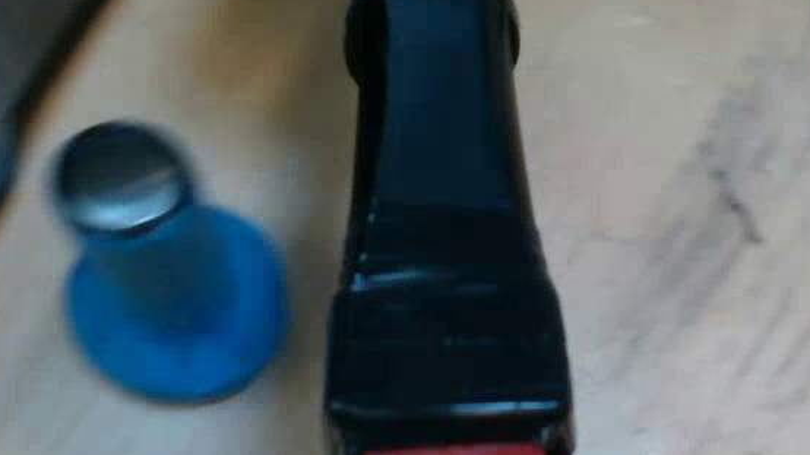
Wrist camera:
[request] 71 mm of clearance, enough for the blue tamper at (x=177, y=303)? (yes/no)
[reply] Yes
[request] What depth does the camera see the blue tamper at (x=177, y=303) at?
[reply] 18.2 cm
